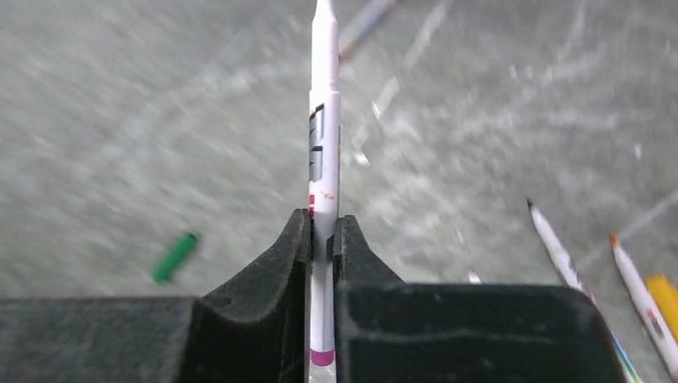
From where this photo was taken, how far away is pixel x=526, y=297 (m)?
roughly 0.034 meters
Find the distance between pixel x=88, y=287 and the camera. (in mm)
roughly 347 millimeters
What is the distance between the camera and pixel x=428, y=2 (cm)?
roughly 32.2 centimeters
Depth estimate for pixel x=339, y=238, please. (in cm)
roughly 12.3 centimeters
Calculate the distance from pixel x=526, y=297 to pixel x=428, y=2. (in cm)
roughly 33.0 centimeters
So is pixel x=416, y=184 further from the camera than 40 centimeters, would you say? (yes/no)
no
